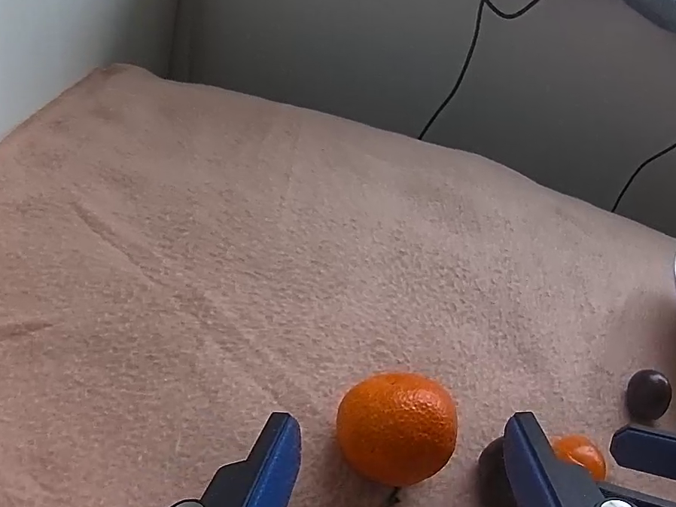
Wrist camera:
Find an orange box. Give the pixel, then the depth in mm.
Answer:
no orange box visible
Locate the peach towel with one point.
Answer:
187,270
